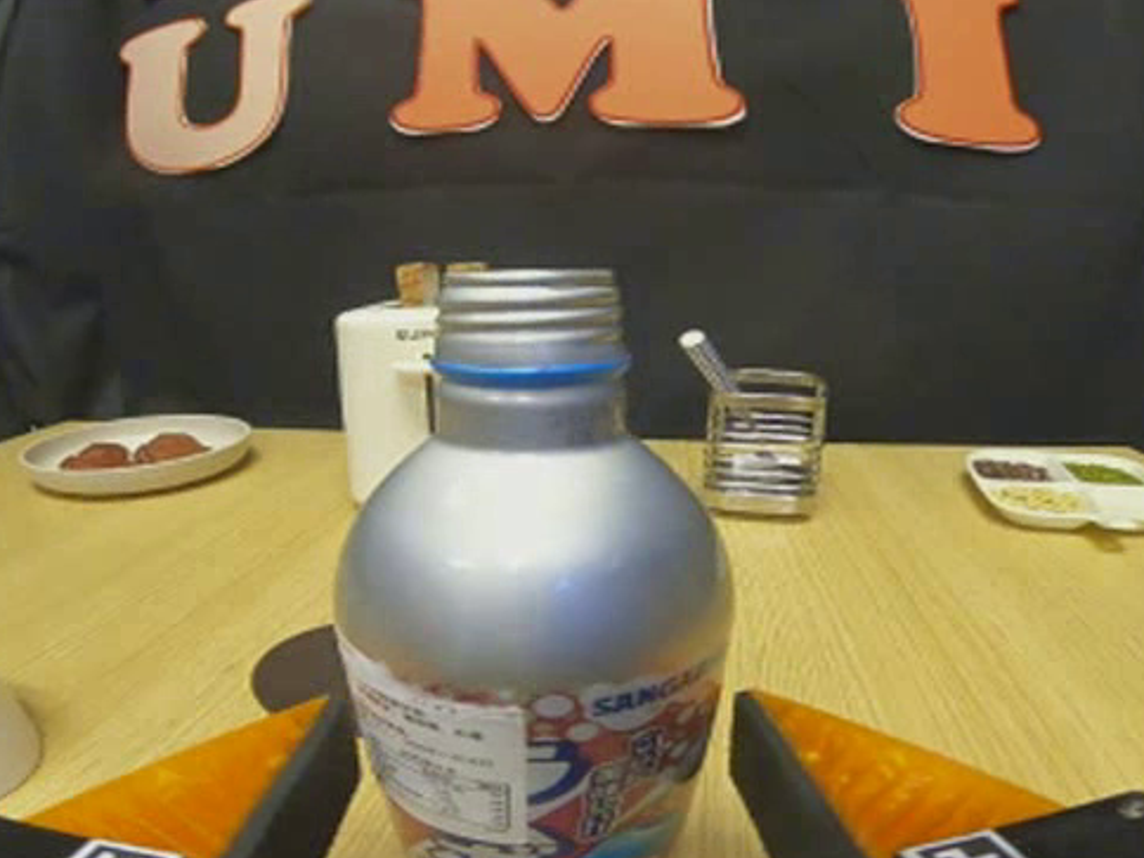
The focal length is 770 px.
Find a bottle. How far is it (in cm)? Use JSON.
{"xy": [535, 606], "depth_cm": 11.4}
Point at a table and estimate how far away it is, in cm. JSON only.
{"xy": [1114, 677], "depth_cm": 25.8}
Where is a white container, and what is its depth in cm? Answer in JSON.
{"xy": [384, 393], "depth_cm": 49.9}
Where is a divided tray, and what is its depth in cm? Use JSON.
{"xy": [1081, 488], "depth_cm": 47.9}
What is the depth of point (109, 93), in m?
0.86
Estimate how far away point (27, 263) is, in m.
0.86
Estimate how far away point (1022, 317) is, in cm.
72.5
